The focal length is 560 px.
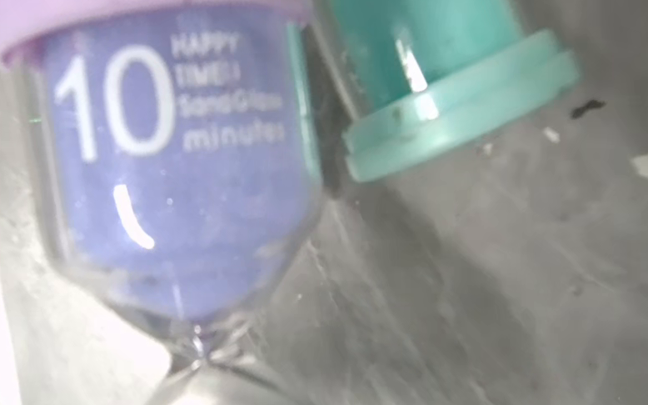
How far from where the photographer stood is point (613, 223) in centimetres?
14.1

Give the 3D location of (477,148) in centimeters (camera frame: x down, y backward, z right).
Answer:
(-1.2, -13.8, 3.4)

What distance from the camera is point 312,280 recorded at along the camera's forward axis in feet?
0.452

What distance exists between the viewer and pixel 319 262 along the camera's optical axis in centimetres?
13.7

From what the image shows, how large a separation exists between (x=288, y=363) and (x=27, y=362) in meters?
0.068

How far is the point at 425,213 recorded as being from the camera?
0.454 ft

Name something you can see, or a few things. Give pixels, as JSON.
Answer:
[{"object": "purple hourglass", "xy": [175, 174]}]

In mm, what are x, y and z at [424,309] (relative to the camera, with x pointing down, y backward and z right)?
(24, -140, 23)

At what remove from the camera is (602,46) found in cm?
13.9

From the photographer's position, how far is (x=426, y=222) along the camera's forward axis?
0.455 ft

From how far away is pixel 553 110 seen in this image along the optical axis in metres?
0.139

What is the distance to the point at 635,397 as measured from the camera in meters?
0.144

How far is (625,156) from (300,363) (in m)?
0.087
